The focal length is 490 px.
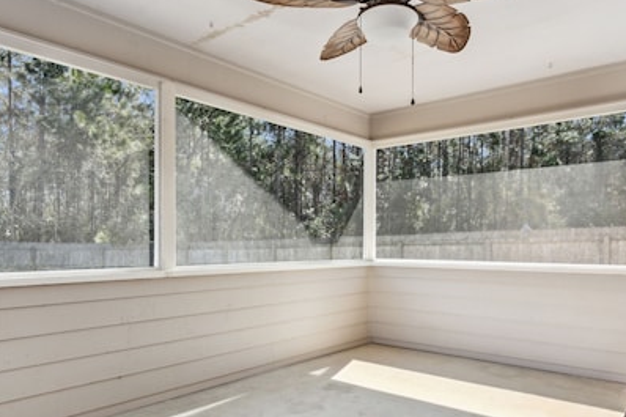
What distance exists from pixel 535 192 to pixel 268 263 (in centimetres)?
259

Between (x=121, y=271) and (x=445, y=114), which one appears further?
(x=445, y=114)

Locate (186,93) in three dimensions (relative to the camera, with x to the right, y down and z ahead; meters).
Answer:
(-0.97, -0.87, 3.85)

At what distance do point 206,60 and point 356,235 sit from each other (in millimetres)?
2523

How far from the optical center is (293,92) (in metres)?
4.85

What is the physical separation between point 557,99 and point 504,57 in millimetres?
829

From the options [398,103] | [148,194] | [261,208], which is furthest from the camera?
[398,103]

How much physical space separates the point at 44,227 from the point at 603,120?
4.41 meters

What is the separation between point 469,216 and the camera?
4.98 metres

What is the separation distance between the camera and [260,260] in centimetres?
437

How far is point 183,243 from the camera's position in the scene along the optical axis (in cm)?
374

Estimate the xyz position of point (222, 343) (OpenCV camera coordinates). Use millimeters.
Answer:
(-730, 1096, 3872)

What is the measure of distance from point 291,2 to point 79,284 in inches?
82.4

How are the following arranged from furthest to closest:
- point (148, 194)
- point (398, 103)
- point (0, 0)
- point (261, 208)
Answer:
1. point (398, 103)
2. point (261, 208)
3. point (148, 194)
4. point (0, 0)

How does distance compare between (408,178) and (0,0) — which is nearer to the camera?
(0,0)

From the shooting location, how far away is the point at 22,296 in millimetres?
2801

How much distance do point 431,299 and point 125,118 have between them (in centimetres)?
335

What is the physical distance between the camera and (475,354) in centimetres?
468

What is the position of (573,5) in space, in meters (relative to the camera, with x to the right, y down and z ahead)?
(1.64, -1.26, 3.18)

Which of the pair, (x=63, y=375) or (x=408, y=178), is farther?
(x=408, y=178)

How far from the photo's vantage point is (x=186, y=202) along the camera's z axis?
150 inches

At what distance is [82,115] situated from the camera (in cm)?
327

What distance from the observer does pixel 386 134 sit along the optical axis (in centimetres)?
568
